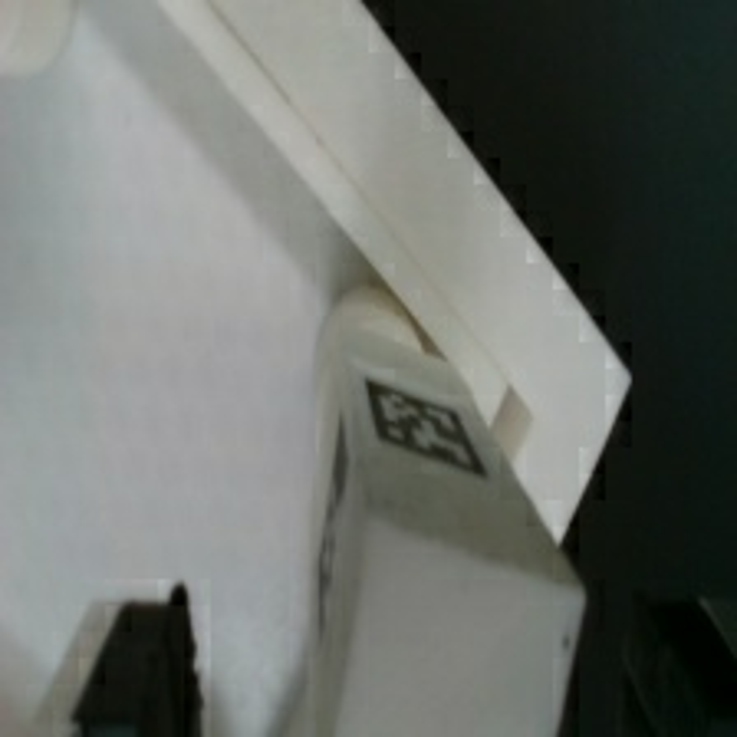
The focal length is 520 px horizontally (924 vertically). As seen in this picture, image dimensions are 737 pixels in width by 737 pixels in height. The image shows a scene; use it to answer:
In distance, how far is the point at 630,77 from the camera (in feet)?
0.528

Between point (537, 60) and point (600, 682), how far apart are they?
129 mm

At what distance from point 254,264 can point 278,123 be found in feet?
0.119

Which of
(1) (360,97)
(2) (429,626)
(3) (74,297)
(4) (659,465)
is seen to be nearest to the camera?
(2) (429,626)

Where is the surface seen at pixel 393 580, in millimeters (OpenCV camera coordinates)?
(3, 16, 67)

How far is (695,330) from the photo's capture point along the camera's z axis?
0.176 metres

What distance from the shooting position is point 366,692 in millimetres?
69

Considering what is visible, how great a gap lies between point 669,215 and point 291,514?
13.4 centimetres

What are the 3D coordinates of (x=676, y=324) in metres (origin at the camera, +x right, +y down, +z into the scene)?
(0.101, -0.007, 0.175)

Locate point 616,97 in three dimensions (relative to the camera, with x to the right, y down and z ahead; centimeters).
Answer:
(7.5, -4.6, 16.1)

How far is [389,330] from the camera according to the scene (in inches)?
5.47

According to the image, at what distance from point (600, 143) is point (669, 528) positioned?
0.084 m

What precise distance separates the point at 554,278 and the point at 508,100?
3.8 cm

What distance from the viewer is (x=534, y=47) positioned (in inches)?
6.16

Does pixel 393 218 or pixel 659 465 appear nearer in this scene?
pixel 393 218

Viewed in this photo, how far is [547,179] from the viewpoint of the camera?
163 millimetres

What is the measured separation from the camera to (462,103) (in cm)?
15.7

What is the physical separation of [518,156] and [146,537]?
0.135 m

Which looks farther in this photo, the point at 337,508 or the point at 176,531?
the point at 176,531

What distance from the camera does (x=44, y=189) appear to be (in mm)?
146

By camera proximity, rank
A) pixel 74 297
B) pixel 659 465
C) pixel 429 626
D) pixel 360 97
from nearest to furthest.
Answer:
pixel 429 626 < pixel 360 97 < pixel 74 297 < pixel 659 465

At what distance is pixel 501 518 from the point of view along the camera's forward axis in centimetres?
8.0

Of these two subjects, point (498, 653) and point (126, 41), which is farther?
point (126, 41)
